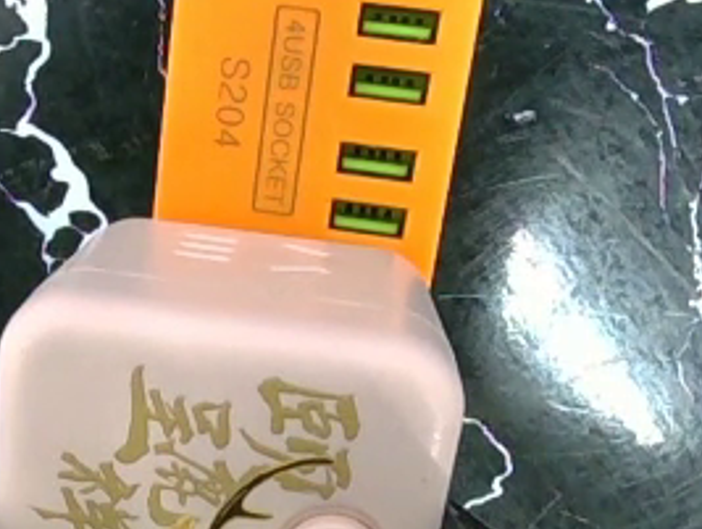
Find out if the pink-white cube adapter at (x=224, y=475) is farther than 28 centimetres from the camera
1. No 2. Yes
1
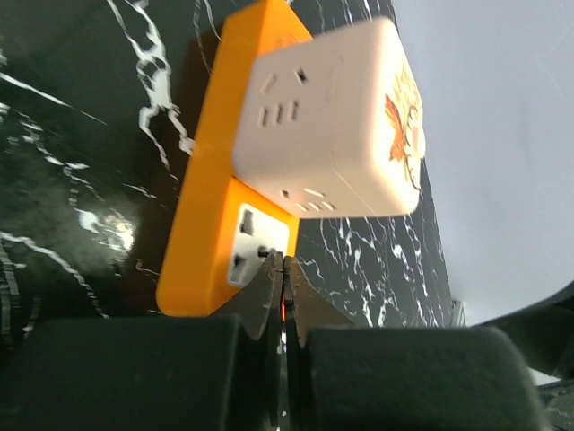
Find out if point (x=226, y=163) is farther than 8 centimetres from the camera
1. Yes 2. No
1
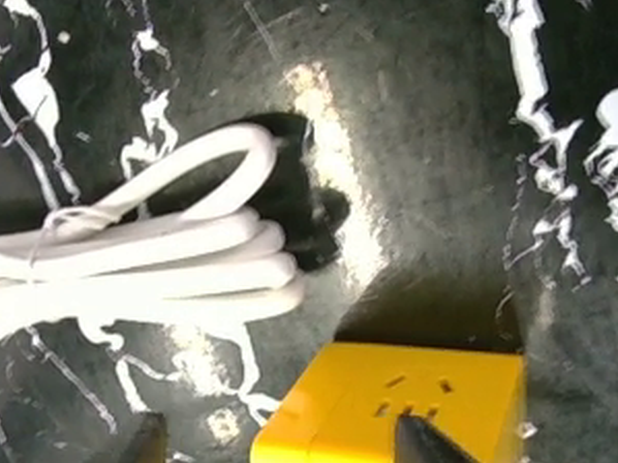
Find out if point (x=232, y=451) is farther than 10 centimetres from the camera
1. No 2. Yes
2
